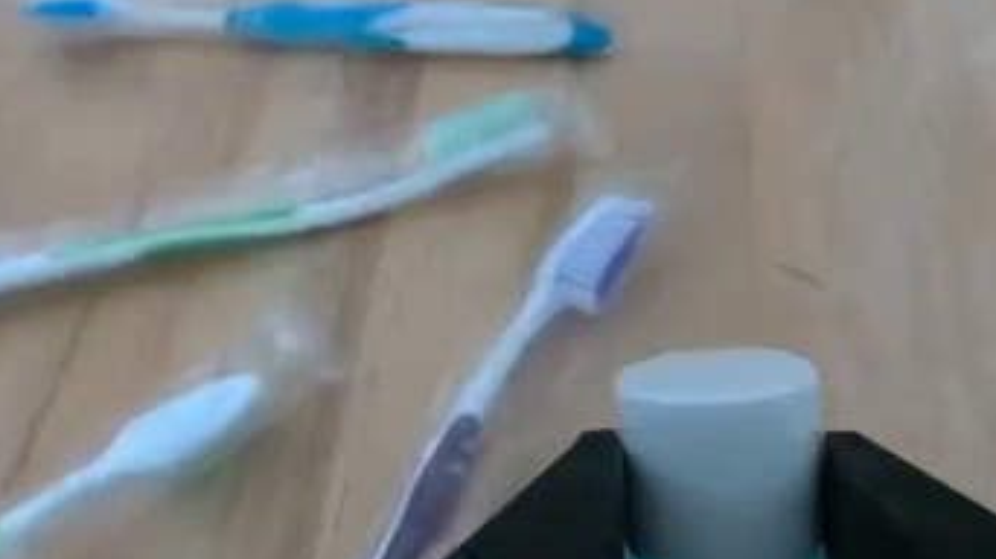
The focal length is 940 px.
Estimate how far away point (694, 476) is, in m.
0.094
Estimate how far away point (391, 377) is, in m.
0.213
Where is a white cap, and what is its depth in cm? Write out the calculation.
Location: (717, 406)
Opposite edges: (633, 464), (816, 464)
Span in pixels = 816 - 633 = 183 px
True span ≈ 1.9 cm
Depth = focal length · true span / span in pixels = 940 · 1.9 / 183 = 9.8 cm
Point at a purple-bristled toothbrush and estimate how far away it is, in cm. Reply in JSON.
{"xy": [595, 248], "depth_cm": 21.6}
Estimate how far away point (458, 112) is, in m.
0.261
